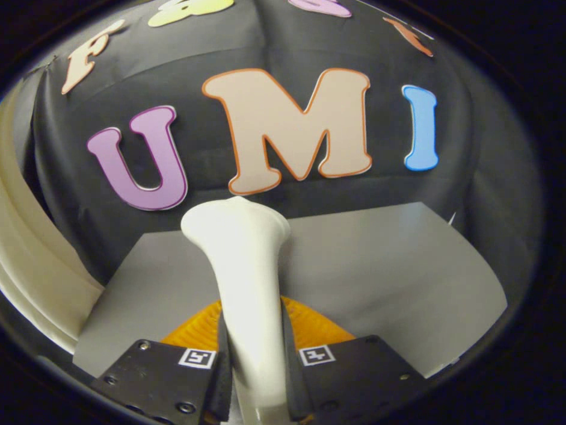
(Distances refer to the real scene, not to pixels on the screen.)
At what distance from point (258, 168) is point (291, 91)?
0.20 m

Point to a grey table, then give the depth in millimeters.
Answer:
[399, 279], 216 millimeters

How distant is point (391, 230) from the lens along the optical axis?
0.33 metres

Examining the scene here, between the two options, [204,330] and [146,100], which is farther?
[146,100]

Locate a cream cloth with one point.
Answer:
(26, 260)

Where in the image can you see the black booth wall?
(68, 176)

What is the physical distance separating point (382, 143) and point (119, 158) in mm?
630

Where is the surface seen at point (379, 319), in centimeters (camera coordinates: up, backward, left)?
(-13.5, -16.4, -11.3)

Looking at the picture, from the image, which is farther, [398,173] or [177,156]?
[398,173]

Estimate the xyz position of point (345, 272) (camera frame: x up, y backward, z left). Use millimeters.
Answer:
(-91, -242, -87)

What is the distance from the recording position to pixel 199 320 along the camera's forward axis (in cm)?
9.7

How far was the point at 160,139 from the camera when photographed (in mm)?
319

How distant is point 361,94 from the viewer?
1.049 feet

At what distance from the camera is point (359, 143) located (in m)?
0.39

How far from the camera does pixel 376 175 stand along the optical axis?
0.45m

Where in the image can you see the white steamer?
(245, 279)

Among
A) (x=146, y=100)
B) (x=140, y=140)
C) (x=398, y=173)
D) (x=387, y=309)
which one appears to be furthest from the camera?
(x=398, y=173)

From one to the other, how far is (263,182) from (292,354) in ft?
1.27

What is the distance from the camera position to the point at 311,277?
0.785ft

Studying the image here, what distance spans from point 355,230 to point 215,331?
303mm

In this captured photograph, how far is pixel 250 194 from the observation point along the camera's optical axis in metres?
0.43
